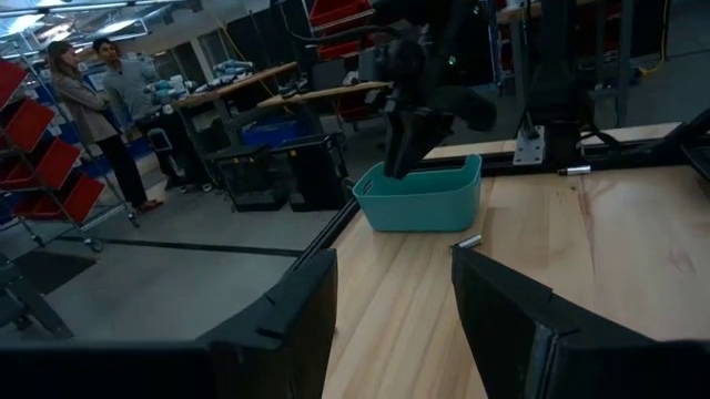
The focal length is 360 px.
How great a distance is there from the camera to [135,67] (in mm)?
3493

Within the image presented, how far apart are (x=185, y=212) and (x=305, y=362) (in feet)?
12.538

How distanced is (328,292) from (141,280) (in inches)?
113.87

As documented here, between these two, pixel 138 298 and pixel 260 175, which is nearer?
pixel 138 298

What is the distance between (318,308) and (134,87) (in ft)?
13.576

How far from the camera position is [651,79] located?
3.022 meters

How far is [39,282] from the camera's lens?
9.604 ft

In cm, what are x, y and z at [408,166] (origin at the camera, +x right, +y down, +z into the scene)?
(5.8, -4.0, 40.6)

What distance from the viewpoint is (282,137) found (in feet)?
10.412

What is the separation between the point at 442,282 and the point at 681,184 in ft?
1.250

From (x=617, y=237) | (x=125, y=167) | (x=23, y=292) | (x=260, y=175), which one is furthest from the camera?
(x=125, y=167)

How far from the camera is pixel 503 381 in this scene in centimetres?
7.6

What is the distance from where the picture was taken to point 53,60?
3.009 m

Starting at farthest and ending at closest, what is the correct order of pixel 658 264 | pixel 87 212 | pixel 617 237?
pixel 87 212
pixel 617 237
pixel 658 264

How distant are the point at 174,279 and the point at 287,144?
1207 mm

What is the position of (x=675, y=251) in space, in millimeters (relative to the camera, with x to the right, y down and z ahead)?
(366, 56, 409)

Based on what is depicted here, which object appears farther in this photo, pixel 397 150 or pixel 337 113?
pixel 337 113

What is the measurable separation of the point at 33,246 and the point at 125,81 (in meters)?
1.995

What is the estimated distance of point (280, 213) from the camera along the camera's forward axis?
9.435 ft

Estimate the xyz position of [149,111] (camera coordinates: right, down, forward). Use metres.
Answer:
(-2.027, -0.889, 3.473)

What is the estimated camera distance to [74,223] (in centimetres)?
309.8

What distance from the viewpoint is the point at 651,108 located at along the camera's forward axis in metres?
2.540

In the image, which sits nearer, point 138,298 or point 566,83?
point 566,83
